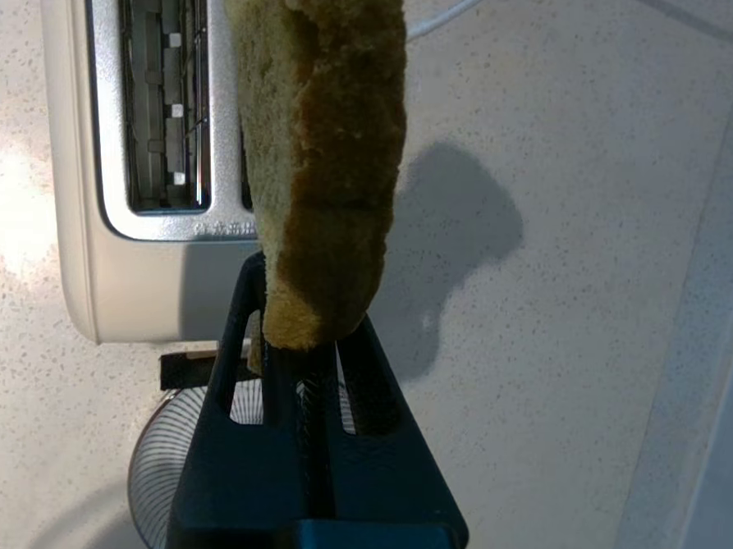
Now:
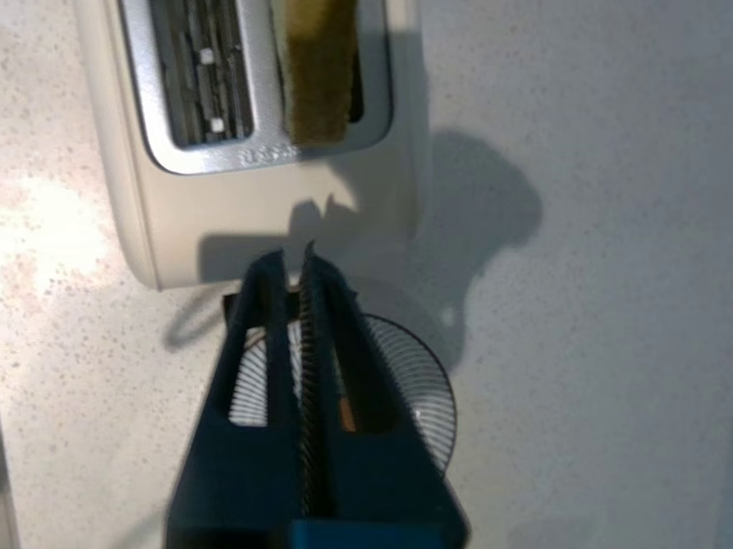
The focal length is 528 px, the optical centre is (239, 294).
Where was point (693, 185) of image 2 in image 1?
[620, 276]
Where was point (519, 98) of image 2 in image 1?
[476, 176]
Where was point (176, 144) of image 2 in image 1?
[130, 205]
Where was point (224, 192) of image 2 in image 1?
[173, 261]
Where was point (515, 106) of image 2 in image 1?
[471, 182]
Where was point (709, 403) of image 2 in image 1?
[609, 476]
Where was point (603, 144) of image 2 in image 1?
[546, 228]
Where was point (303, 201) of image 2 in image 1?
hidden
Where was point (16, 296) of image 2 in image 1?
out of view
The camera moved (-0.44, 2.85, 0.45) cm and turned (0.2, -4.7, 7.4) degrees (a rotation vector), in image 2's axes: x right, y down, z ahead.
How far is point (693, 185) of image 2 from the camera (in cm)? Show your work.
Match in image 1: (620, 276)
Lens distortion: too large to triangulate
Estimated depth ≈ 40.6 cm
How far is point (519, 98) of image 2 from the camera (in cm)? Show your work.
Match in image 1: (476, 176)
Lens distortion: small
With the camera's turn undone = (476, 176) rotated by (-0.2, 4.7, -7.4) degrees = (512, 140)
Disparity in y = 140 - 98 = 42 px
Pixels from centre = 140 - 294 = -154 px
Depth = (focal length * move down - pixels from centre * move ahead) / disparity = (528 * 2.85 - (-154) * 0.45) / 42 = (1504.8 - (-69.3)) / 42 = 1574.1 / 42 = 37.5 cm
